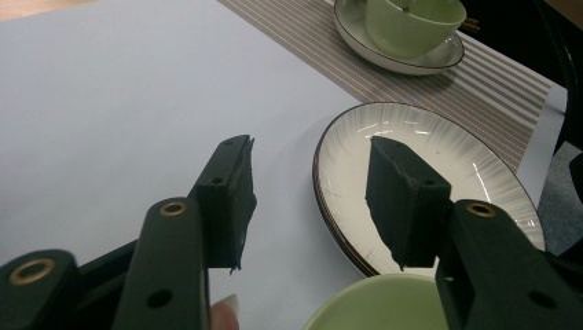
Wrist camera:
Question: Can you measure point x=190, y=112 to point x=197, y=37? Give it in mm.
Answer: 119

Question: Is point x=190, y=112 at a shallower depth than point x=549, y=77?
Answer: Yes.

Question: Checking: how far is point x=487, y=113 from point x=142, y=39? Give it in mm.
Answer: 414

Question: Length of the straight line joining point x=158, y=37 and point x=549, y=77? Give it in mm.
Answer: 583

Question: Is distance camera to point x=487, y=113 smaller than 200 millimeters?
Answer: No.

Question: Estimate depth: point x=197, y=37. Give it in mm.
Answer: 339

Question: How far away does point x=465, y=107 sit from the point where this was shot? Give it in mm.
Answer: 365

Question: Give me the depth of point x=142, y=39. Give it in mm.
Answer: 318

